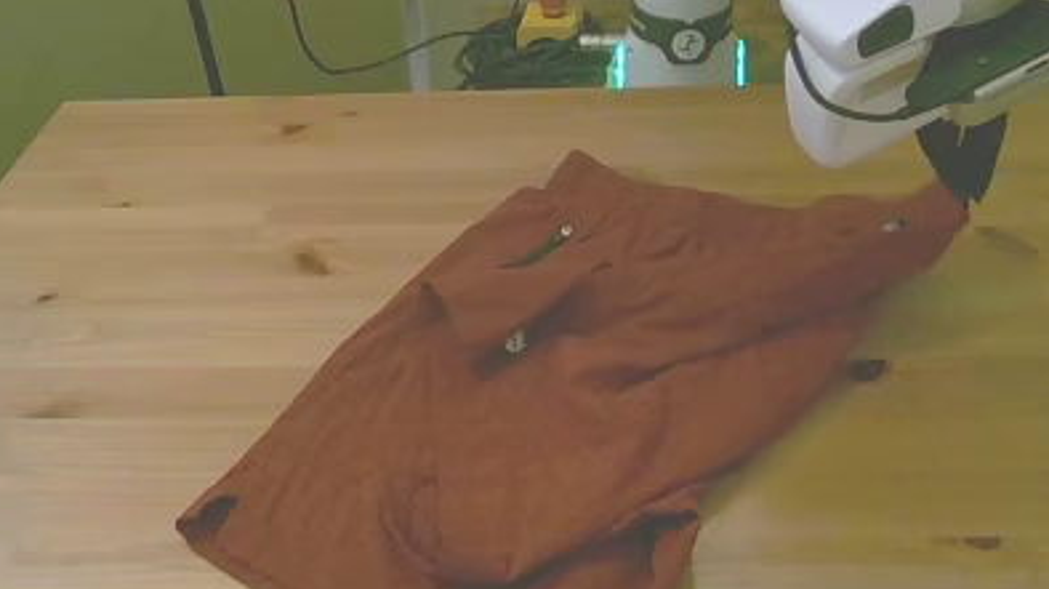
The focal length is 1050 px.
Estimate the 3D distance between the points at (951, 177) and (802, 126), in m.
0.125
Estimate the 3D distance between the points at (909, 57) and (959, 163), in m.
0.106
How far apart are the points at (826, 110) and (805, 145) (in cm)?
3.7
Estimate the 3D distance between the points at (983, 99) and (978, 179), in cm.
6.4
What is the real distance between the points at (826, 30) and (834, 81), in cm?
2.9
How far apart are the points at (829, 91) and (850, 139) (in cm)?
4.7
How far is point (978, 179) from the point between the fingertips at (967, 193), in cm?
2.2
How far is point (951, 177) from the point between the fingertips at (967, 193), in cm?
3.7
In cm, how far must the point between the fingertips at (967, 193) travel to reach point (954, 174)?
4.0
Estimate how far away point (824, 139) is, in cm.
57.2
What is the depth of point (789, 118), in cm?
59.8
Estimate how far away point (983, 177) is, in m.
0.647
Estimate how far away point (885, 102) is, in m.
0.574
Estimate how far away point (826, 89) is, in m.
0.547
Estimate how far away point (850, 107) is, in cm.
56.8
